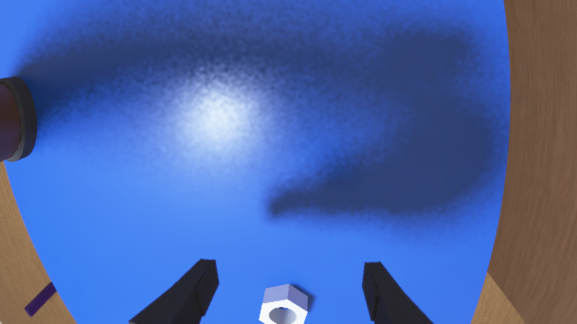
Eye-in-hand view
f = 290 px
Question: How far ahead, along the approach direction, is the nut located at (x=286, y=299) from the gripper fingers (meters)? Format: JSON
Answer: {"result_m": 0.057}

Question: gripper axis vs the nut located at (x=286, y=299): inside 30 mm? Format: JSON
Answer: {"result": false}

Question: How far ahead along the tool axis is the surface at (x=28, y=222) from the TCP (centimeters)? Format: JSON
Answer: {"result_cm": 7.8}

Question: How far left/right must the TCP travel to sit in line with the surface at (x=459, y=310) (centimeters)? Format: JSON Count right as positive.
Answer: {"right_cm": 17.2}

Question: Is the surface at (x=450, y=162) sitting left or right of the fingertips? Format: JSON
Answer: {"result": "right"}

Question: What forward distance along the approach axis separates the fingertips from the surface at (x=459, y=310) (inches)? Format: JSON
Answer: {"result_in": 3.2}

